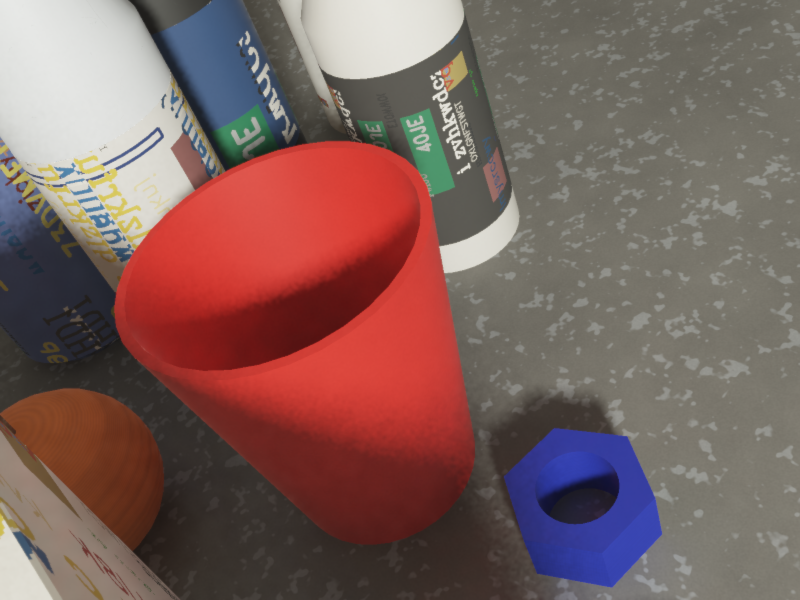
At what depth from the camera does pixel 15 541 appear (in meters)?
0.122

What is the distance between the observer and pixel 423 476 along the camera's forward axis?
0.884 feet

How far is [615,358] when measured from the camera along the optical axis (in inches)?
12.36

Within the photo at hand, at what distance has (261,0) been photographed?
0.614m

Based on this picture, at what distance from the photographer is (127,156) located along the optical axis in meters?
0.293

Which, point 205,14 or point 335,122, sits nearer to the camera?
point 205,14

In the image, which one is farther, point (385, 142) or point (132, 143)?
point (385, 142)

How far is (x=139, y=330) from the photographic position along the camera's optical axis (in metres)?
0.245

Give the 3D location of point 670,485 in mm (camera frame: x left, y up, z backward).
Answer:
(-82, -56, -274)

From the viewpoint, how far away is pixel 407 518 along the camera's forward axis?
0.920 ft

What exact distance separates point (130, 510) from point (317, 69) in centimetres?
23.9

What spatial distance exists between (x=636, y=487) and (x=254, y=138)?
21.4cm

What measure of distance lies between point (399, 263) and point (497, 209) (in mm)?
87

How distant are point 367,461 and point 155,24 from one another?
18.8 centimetres

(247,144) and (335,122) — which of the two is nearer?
(247,144)

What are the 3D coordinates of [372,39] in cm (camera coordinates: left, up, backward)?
(0.9, 8.5, -29.6)

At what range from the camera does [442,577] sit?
0.276 meters

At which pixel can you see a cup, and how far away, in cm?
[284, 290], 29.9 cm
